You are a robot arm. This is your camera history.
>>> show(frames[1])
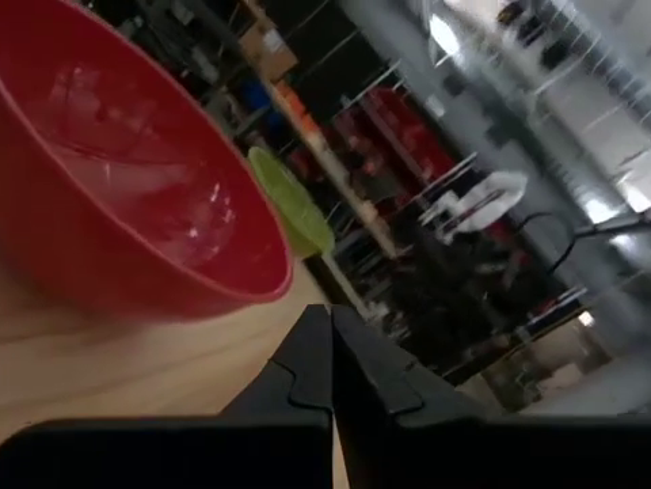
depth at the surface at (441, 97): 15.0 feet
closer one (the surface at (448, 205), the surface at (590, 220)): the surface at (448, 205)
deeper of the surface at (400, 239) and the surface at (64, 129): the surface at (400, 239)
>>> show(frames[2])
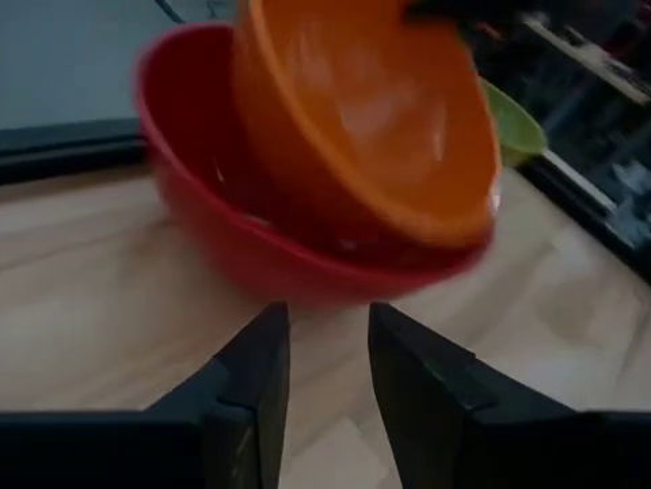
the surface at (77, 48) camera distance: 6.5 feet
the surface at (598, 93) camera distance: 8.9 feet
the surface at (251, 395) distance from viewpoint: 0.2 feet
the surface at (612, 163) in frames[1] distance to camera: 11.8 feet
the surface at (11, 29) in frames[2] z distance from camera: 6.2 feet
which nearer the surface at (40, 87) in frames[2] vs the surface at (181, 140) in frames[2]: the surface at (181, 140) in frames[2]
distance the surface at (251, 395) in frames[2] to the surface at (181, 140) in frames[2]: 0.9 feet
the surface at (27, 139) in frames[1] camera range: 0.6 feet
